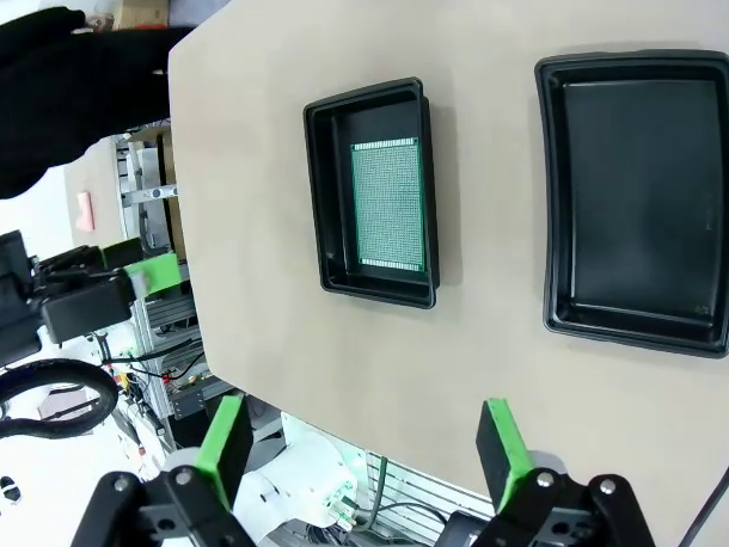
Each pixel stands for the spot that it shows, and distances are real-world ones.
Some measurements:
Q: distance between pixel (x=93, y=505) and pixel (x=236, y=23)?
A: I'd say 22.8 in.
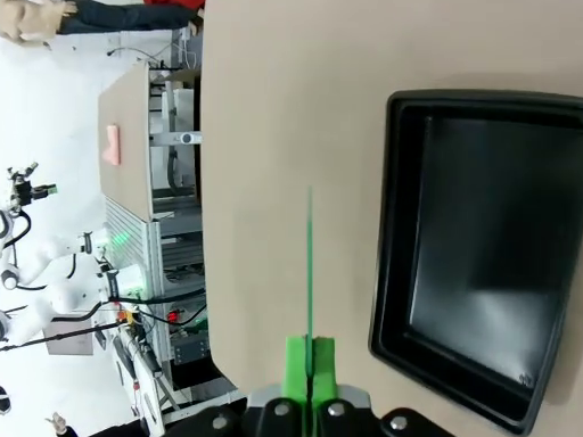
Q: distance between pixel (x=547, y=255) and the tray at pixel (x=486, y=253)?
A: I'd say 1.7 in.
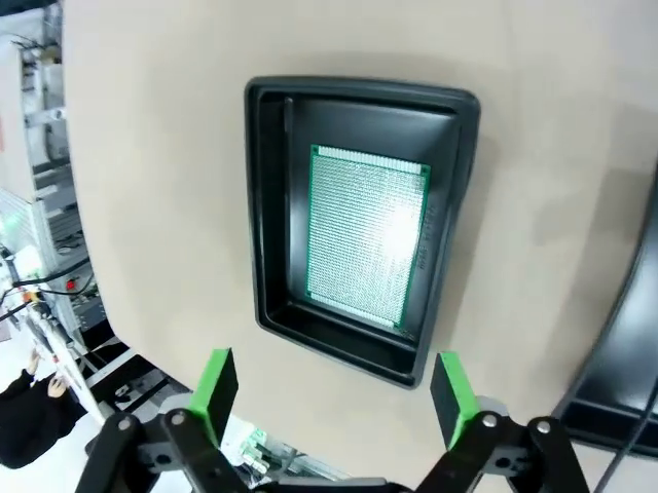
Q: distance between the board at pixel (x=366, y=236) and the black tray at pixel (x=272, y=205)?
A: I'd say 2.7 in.
